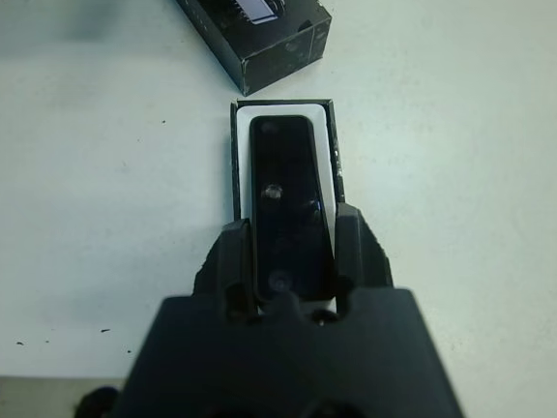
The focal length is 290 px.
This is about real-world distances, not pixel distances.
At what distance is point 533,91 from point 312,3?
14.7 centimetres

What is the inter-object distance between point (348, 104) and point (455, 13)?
0.347 ft

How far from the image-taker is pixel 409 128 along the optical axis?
0.16m

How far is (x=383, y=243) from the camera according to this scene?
0.14 m

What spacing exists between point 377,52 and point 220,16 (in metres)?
0.09

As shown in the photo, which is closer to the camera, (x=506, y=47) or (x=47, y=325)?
(x=47, y=325)

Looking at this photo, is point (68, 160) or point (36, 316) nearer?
point (36, 316)

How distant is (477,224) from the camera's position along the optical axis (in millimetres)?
149

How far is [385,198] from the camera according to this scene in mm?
151

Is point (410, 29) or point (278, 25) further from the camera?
point (410, 29)

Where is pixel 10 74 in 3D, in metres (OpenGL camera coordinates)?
(-0.148, 0.074, -0.166)

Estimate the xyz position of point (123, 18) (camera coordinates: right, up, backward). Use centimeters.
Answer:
(-9.0, 11.0, -17.8)

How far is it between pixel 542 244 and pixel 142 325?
8.27 inches

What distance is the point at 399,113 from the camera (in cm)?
16.6

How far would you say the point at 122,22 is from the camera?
0.580 ft

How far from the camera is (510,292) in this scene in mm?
139

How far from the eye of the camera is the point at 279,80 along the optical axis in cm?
17.0

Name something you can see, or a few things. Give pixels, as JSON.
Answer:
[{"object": "box", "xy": [242, 135]}]
